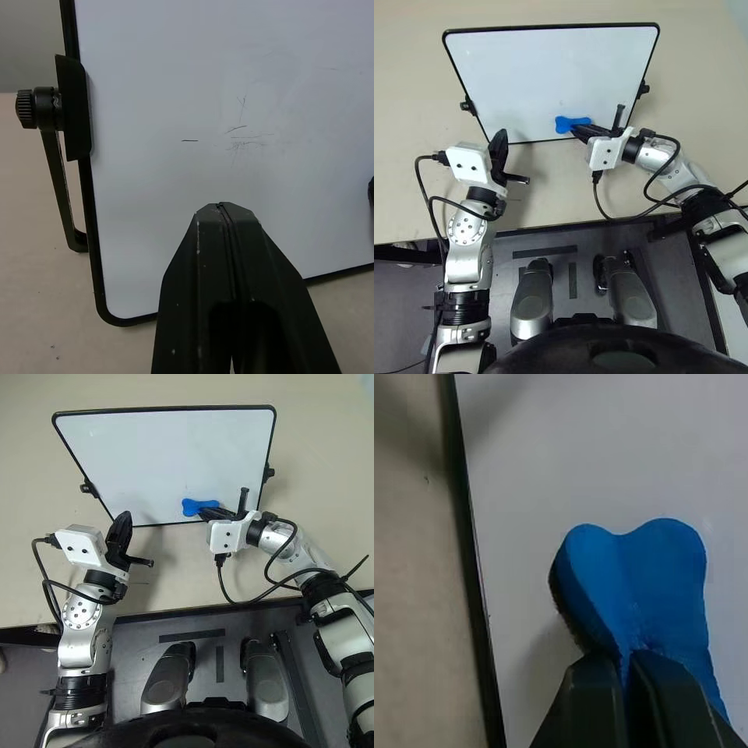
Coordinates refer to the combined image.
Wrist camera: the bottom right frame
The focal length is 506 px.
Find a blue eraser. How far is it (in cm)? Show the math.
Pixel: (637, 595)
Opposite edges: (579, 633), (705, 616)
Size in pixels = √((705 − 579)² + (633 − 616)²) = 127 px
True size ≈ 2.7 cm
Distance from the camera = focal length × true size ÷ size in pixels = 506 × 2.7 ÷ 127 = 10.8 cm
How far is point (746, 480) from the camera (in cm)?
11.9
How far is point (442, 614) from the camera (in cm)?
14.5
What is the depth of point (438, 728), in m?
0.13
